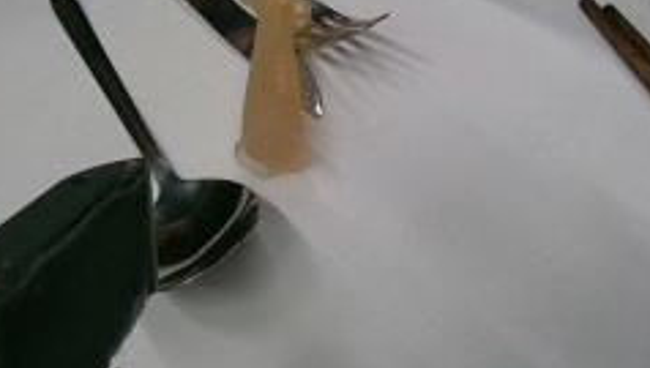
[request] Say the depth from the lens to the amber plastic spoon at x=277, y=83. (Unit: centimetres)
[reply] 18.0 centimeters
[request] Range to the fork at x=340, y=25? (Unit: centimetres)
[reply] 21.3 centimeters
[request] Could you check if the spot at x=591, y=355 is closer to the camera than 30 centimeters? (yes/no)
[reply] Yes
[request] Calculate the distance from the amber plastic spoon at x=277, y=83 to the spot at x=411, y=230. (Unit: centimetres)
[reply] 6.1 centimeters
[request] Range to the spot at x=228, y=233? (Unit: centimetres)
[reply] 15.5 centimeters
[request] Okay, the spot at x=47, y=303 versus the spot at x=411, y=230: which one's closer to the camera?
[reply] The spot at x=47, y=303
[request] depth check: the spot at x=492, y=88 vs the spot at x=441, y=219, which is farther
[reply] The spot at x=492, y=88
